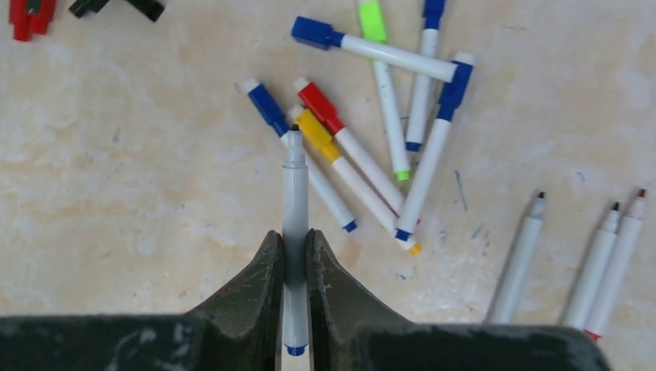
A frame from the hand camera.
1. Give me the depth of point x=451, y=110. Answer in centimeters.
About 23.0 cm.
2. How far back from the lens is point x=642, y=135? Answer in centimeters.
About 23.0 cm.
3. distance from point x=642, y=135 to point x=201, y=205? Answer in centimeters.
About 26.3 cm.
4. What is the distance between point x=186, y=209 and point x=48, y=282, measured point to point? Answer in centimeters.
About 11.6 cm.
